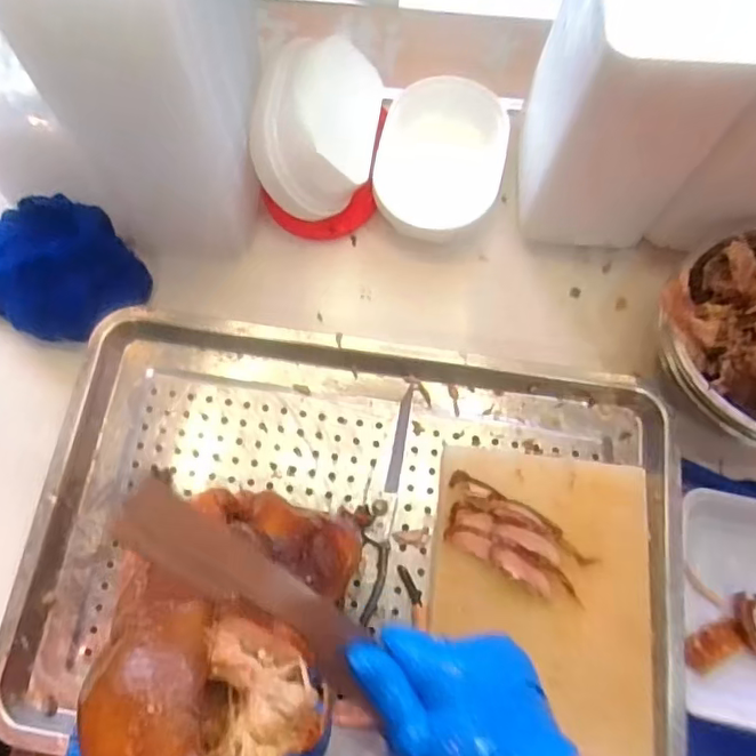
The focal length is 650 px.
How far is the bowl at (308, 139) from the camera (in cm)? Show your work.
Edges: (316, 38), (316, 222)
True size ≈ 16.9 cm
Apparent size = 222 - 38 = 184 px
Depth = focal length * true size / apparent size = 650 * 16.9 / 184 = 59.7 cm
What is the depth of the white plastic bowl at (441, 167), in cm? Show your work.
Edges: (444, 75), (442, 241)
True size ≈ 16.0 cm
Apparent size = sqrt((444 - 442)^2 + (241 - 75)^2) = 166 px
Depth = focal length * true size / apparent size = 650 * 16.0 / 166 = 62.7 cm
